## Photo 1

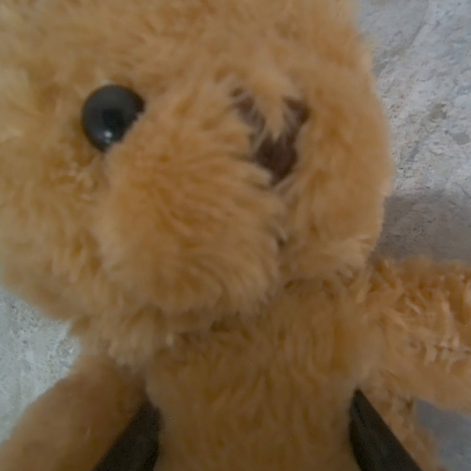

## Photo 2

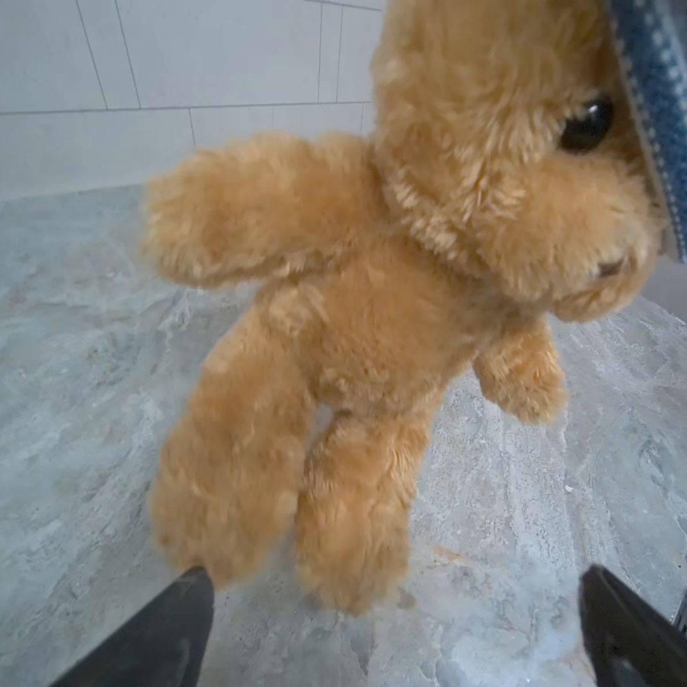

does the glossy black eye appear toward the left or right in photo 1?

left

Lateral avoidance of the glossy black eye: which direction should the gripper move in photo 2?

left

